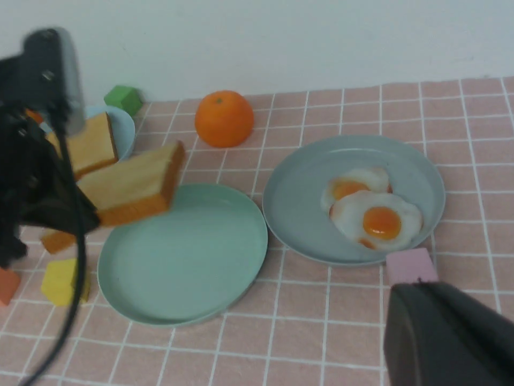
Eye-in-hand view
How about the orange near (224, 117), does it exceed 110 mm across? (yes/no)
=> no
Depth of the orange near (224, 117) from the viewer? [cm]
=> 59.4 cm
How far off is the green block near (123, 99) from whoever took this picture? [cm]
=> 71.6 cm
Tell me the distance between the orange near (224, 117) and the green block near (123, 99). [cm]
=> 19.9 cm
